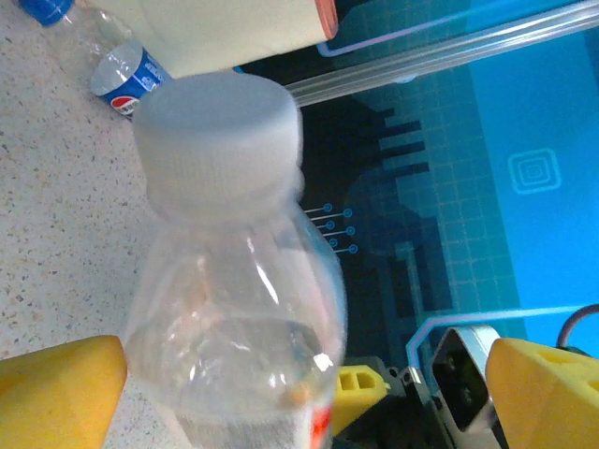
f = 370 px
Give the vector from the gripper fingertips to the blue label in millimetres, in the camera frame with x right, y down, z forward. (-146, -138, 206)
